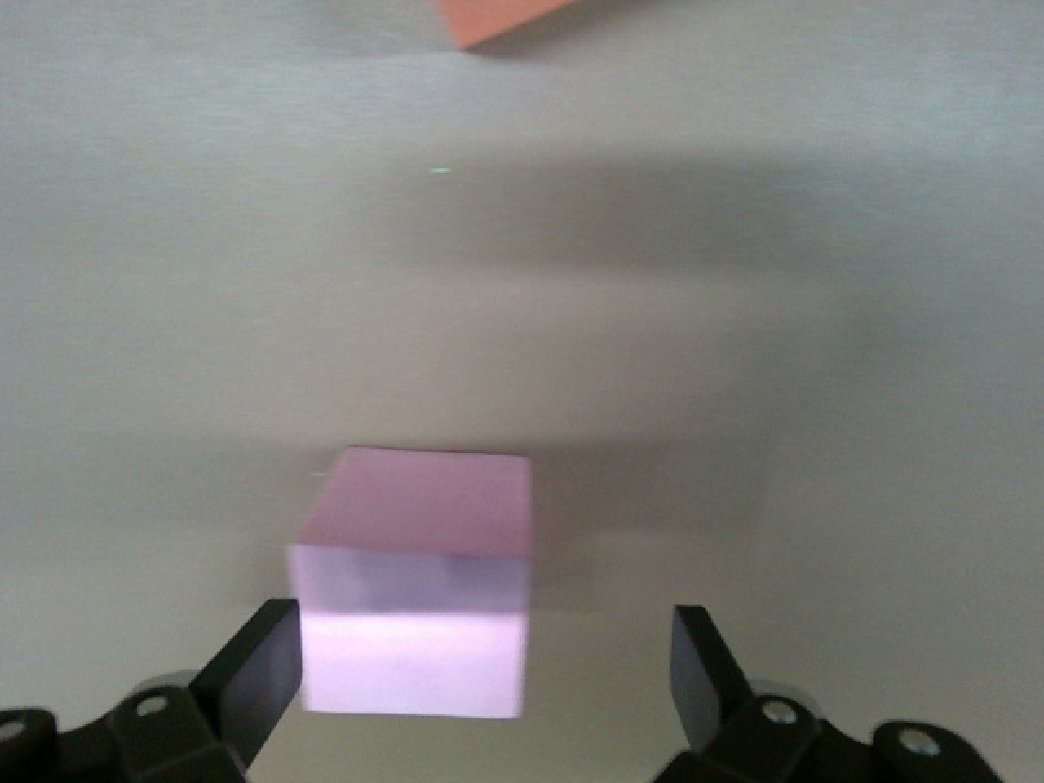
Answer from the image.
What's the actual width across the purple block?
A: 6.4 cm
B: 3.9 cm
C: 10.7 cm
A
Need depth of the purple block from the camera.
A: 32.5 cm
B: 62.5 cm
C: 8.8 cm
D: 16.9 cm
D
